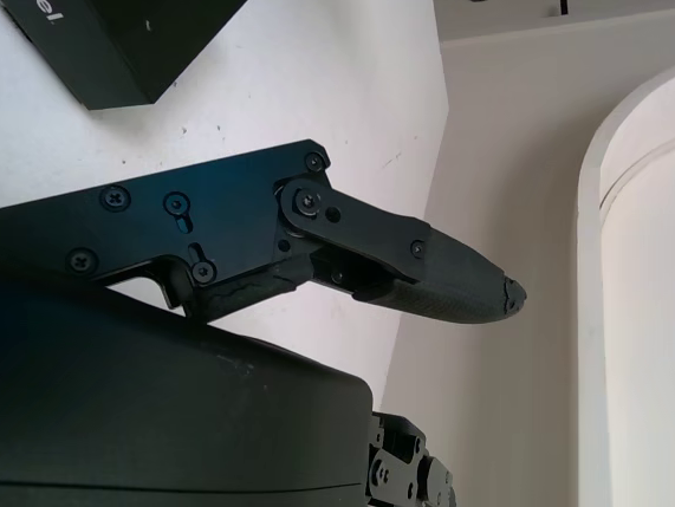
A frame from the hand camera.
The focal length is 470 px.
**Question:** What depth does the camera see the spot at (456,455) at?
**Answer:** Maybe 79.1 cm.

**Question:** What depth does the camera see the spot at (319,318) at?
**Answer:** Maybe 45.4 cm.

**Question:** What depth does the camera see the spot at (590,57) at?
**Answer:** Maybe 115.4 cm.

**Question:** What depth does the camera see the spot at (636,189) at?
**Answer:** Maybe 92.7 cm.

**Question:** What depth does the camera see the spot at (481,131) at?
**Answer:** Maybe 114.5 cm.

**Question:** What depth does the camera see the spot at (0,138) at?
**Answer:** Maybe 17.4 cm.

